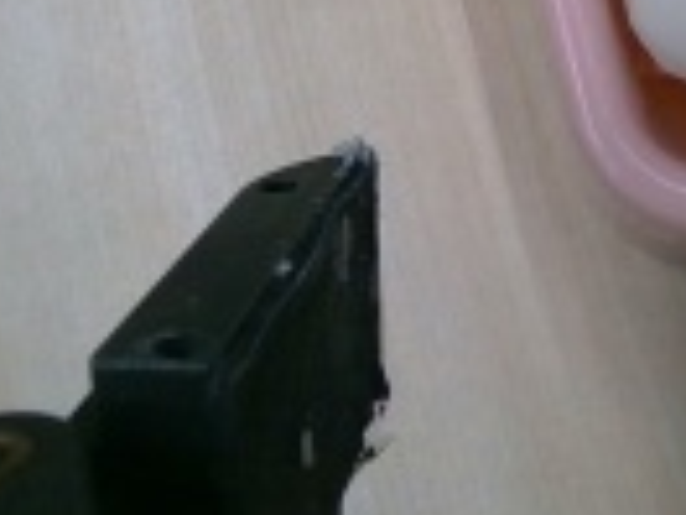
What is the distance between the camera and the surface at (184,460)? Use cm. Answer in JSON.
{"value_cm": 7.3}
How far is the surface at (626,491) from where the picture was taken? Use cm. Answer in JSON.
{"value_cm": 16.6}
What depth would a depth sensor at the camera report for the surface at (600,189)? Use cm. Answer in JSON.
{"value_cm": 16.8}
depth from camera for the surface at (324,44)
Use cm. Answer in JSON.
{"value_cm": 18.0}
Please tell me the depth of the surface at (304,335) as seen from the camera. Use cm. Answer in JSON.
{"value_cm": 8.4}
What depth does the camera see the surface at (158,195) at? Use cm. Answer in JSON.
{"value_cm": 18.6}
